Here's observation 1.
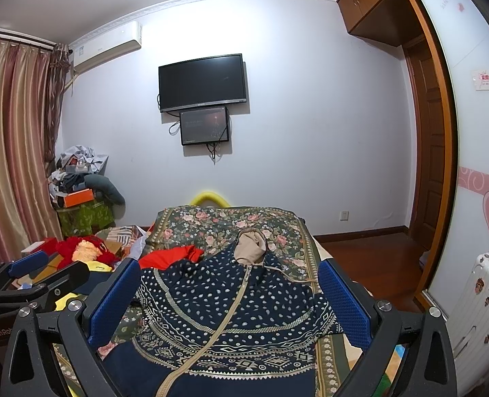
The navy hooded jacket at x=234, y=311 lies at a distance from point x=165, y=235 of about 0.54 m.
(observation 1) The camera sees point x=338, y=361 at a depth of 0.28 m.
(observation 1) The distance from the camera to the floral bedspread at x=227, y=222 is 1.03 m.
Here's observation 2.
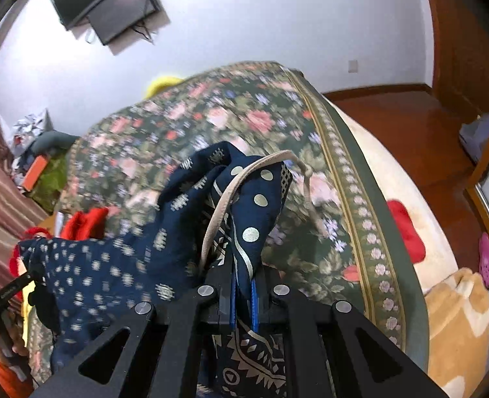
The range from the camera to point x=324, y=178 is 0.25 m.
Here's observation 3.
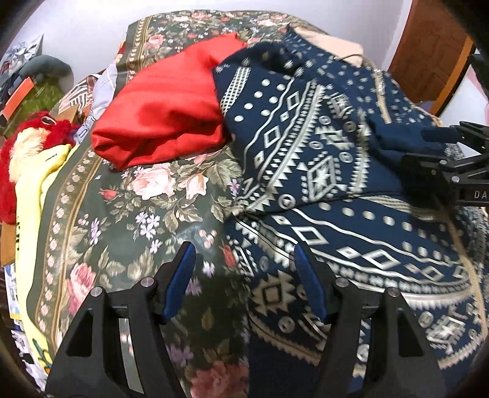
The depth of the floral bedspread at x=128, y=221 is 0.15 m.
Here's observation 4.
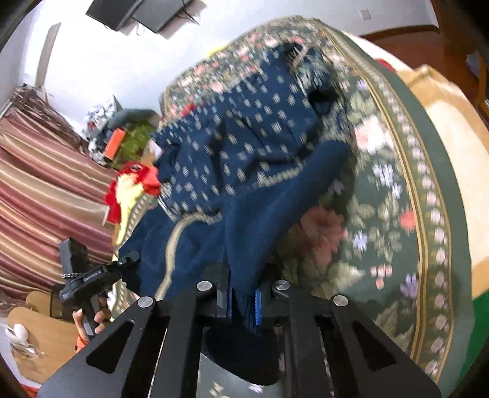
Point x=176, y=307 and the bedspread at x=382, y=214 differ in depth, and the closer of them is point x=176, y=307.
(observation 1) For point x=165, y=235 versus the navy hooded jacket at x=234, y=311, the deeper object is point x=165, y=235.
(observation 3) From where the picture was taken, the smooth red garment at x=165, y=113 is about 0.18 m away.
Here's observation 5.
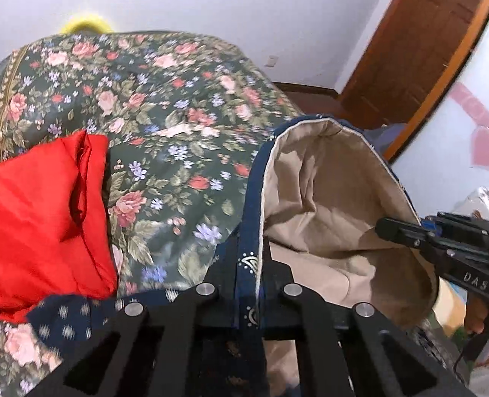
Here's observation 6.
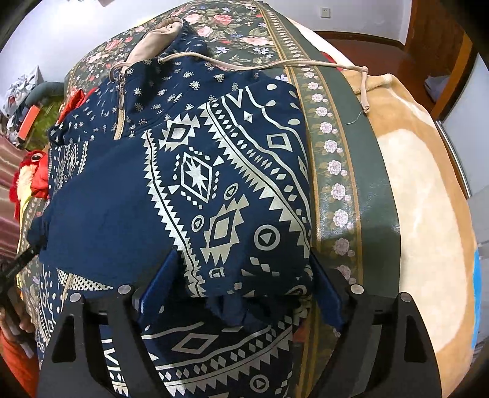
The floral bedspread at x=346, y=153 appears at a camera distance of 0.12 m.
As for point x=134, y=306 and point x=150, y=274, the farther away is point x=150, y=274.
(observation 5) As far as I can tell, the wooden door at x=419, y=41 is 1.06 m from the camera.
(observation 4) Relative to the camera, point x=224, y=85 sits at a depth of 0.55 m.
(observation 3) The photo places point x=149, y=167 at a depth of 0.20 m.
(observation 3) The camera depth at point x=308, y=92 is 0.18 m.
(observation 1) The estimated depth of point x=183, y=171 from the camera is 1.76 m.
